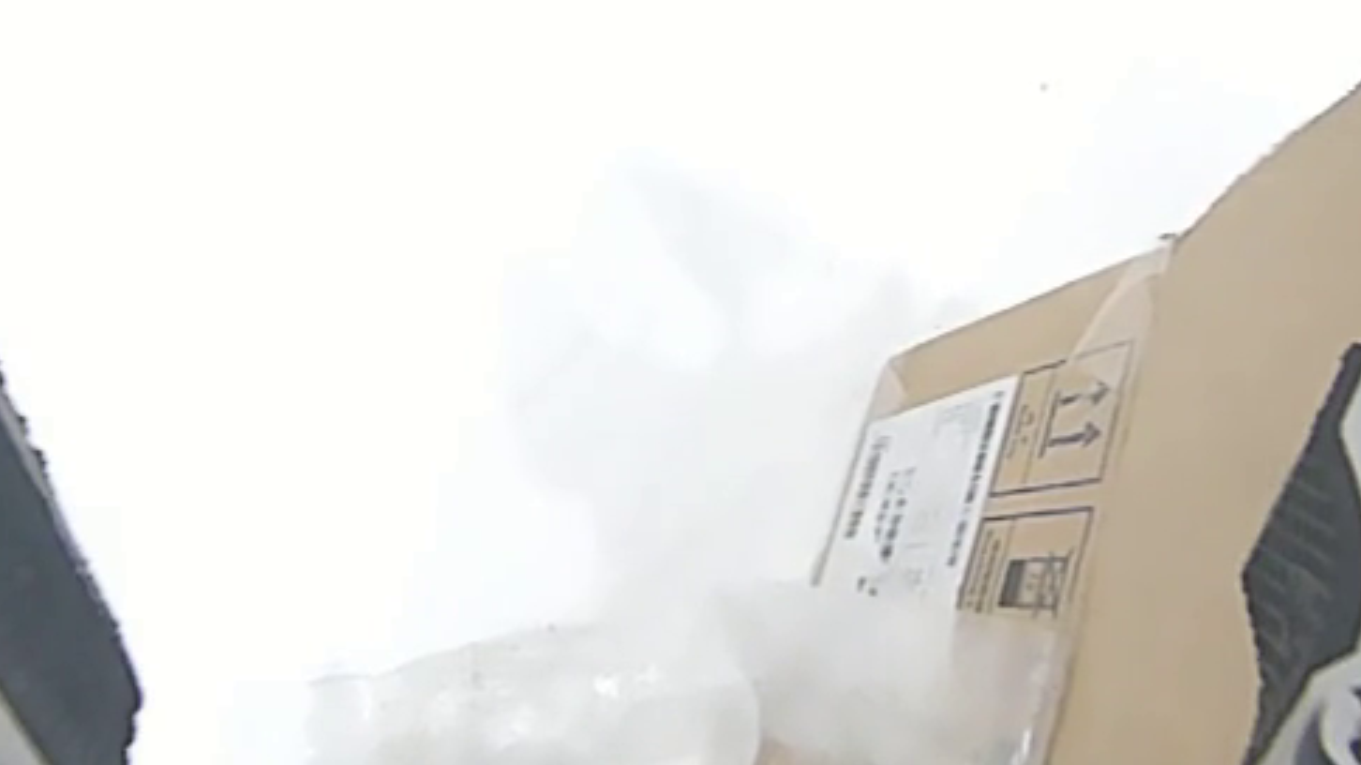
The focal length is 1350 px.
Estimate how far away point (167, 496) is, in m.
0.377
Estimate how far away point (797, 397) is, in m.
0.432
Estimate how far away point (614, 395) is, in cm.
41.7
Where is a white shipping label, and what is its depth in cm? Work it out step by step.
Position in the image: (923, 471)
Endpoints: (882, 598), (943, 399)
Apparent size = √((943 − 882)² + (598 − 399)²) = 208 px
True size ≈ 5.8 cm
Distance from the camera = focal length × true size ÷ apparent size = 1350 × 5.8 ÷ 208 = 37.6 cm
